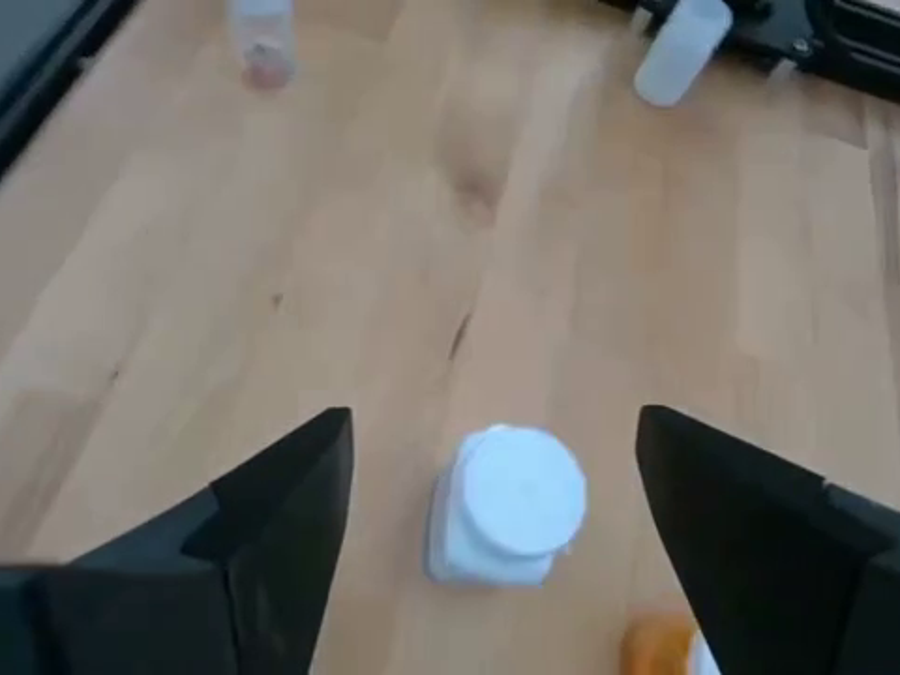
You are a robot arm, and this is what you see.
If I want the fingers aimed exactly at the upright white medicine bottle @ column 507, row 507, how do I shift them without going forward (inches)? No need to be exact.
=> 0 to the right / 2 down
